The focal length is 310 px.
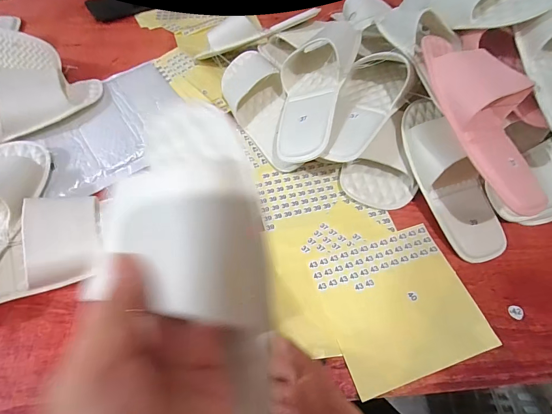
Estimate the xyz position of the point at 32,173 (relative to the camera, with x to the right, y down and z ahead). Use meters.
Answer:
(-0.308, -0.043, 0.397)

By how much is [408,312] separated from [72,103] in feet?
1.80

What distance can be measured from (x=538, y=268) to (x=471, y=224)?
9.5cm

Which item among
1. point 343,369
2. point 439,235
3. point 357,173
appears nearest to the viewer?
point 343,369

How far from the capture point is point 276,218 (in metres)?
0.42

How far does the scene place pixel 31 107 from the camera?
0.45m

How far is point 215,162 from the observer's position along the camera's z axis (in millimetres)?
152

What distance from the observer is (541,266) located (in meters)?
0.39

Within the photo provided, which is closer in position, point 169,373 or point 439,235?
point 169,373

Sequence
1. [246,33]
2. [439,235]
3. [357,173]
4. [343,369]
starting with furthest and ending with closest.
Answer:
[246,33] → [357,173] → [439,235] → [343,369]

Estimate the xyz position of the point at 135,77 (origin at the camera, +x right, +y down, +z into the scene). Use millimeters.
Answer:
(-241, -222, 538)

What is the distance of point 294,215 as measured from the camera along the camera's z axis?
1.397 feet

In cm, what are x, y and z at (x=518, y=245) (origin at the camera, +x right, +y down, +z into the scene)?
(31.0, 5.0, 40.1)

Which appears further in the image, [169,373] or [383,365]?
[383,365]

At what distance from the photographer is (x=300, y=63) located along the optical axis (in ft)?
1.58

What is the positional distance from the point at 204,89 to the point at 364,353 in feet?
1.50

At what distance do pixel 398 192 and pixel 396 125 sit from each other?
0.09m

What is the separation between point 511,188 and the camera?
1.095 ft

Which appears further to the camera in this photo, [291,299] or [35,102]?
[35,102]

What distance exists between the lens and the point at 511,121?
38.4 centimetres

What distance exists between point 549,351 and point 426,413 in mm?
535

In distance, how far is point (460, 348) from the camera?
1.100 feet

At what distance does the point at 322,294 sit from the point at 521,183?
0.25 metres
